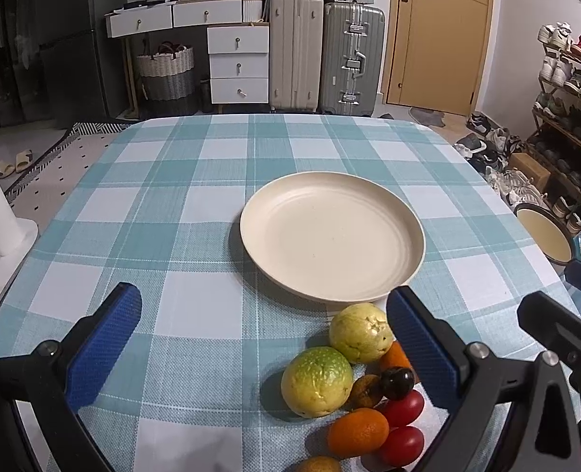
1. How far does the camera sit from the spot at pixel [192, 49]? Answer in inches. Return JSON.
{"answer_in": 58.3}
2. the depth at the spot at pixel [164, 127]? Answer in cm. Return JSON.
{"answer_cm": 52.9}
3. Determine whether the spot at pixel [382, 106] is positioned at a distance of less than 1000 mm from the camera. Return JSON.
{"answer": false}
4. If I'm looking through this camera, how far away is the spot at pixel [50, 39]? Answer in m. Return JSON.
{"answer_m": 1.093}
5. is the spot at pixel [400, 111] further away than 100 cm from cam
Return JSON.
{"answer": true}
